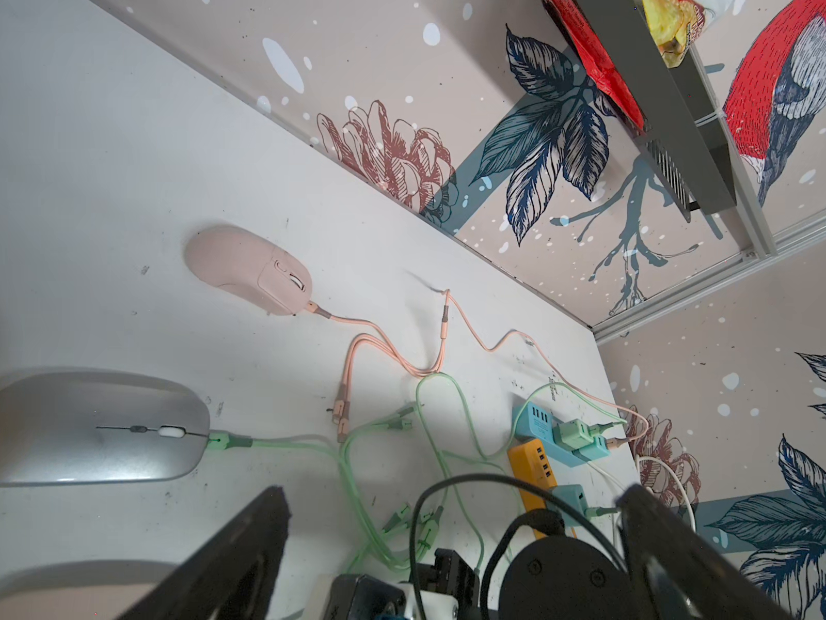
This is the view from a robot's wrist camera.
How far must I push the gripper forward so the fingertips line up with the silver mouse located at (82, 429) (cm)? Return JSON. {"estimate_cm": 9.5}
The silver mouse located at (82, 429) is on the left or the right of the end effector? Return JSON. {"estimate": "left"}
